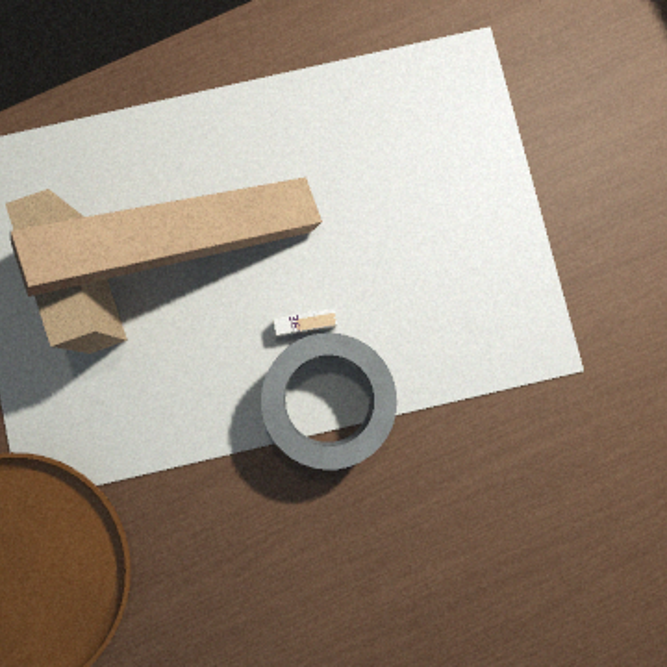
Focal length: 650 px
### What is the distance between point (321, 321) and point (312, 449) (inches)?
about 4.5 in

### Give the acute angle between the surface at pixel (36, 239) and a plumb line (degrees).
about 65°

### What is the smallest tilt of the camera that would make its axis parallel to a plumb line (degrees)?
about 6°

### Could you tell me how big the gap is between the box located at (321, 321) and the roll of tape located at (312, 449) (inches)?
about 0.3 in

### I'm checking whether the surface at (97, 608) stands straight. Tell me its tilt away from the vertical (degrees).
about 89°

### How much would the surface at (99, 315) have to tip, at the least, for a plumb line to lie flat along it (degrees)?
about 1°

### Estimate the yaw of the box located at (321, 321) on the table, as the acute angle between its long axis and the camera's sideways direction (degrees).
about 10°

